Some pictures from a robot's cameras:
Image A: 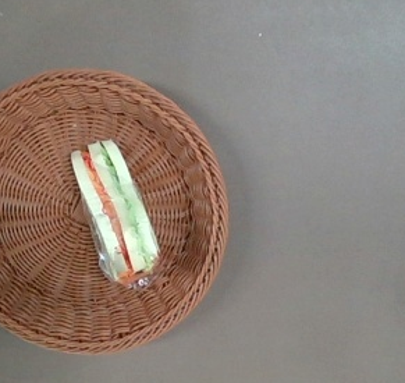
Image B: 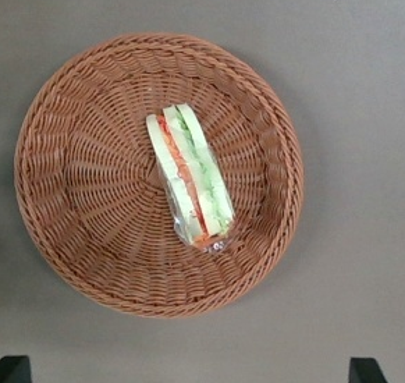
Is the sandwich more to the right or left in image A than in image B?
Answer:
Left.
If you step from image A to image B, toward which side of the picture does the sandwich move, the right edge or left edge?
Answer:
Right edge.
